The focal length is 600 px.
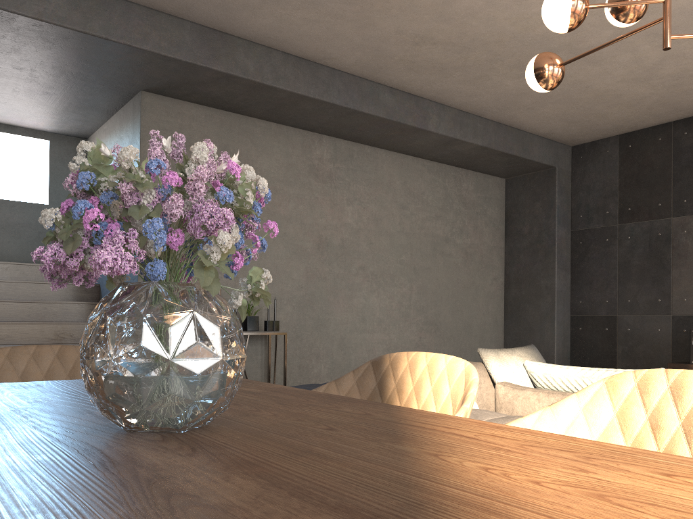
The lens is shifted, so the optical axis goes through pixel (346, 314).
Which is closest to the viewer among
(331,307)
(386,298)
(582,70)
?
(582,70)

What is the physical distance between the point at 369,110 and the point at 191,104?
1538mm

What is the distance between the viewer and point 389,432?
0.78 metres

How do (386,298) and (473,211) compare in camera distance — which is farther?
(473,211)

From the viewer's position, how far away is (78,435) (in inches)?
29.2

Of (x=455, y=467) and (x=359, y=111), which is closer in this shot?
(x=455, y=467)

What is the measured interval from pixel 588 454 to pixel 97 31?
4241 mm

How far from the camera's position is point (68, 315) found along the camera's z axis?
5.23 metres

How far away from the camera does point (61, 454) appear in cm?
64

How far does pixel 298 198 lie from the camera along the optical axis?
571cm

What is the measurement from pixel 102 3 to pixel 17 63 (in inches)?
36.0

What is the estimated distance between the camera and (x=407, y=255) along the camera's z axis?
6560 mm

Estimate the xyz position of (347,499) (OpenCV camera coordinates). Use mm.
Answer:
(1, 151, 488)

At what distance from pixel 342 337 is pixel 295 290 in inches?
28.5

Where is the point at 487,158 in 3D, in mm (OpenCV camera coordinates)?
(1575, -1740, 6669)

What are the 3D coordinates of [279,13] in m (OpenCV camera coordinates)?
(-0.46, -2.10, 4.15)

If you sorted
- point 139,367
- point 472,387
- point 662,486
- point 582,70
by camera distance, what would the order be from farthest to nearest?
point 582,70
point 472,387
point 139,367
point 662,486

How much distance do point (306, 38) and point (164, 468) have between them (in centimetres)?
454

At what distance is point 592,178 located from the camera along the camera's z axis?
696 cm

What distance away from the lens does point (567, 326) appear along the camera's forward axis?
713cm

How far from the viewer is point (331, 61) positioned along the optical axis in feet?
16.2

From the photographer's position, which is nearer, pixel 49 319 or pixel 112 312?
pixel 112 312

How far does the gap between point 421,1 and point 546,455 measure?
4017 millimetres
